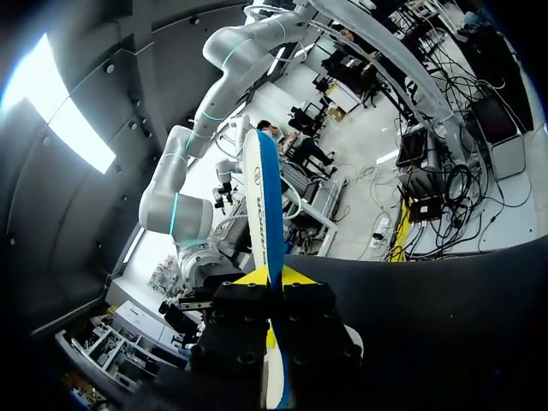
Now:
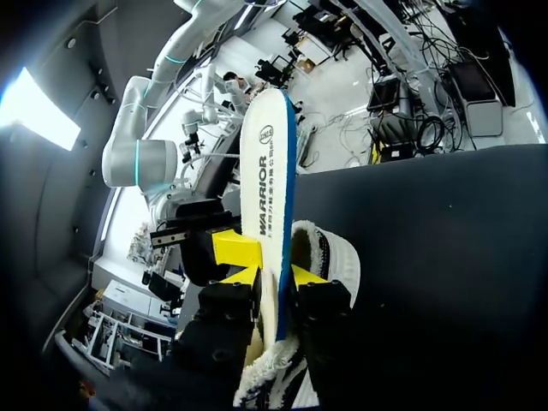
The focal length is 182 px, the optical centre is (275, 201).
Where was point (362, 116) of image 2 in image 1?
[392, 168]
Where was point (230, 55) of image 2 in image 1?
[264, 101]
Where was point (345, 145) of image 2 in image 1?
[375, 199]
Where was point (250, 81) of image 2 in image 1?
[283, 131]
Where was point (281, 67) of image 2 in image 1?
[313, 114]
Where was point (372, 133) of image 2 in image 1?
[401, 189]
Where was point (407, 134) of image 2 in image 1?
[435, 187]
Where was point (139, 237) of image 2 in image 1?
[163, 268]
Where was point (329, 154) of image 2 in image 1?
[359, 209]
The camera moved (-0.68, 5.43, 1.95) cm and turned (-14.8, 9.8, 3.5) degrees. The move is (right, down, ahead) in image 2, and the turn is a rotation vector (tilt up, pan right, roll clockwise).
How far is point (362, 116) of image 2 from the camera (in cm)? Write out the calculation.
In image 1: (392, 168)
Lens distortion: too large to triangulate
Depth ≈ 136.7 cm
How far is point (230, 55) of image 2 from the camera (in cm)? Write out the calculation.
In image 1: (264, 101)
Lens distortion: too large to triangulate
Depth ≈ 373.9 cm
